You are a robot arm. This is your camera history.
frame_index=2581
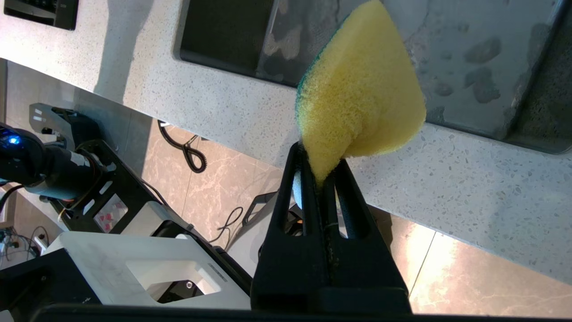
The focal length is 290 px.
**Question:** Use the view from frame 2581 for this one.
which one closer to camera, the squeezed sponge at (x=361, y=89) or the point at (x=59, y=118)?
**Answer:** The squeezed sponge at (x=361, y=89) is the nearer one.

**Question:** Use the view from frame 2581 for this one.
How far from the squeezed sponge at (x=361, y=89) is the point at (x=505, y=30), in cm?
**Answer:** About 44.4cm.

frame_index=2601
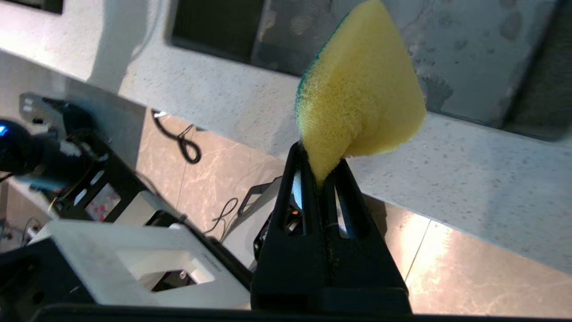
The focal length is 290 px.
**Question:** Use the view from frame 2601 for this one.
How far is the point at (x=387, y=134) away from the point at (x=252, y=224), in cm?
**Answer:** approx 105.3cm

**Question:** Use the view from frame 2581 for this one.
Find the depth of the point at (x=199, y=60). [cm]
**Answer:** Its depth is about 49.6cm.

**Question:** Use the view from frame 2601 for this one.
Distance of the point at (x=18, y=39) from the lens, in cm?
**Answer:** 63.6cm.

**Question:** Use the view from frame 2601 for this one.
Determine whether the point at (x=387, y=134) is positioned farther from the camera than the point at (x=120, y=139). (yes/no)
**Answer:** No

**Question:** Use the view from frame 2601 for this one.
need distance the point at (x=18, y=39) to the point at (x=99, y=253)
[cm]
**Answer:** It's about 66.9cm.

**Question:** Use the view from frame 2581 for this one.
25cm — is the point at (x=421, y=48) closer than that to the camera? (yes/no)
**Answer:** No

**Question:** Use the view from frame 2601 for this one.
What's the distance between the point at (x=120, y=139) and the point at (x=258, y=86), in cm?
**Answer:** approx 186.7cm

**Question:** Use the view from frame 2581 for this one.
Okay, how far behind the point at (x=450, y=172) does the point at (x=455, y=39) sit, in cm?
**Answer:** Just about 16.4cm.

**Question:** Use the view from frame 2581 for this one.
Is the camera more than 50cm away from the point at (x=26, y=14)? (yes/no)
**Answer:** Yes

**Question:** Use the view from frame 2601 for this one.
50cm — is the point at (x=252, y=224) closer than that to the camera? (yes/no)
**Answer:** No

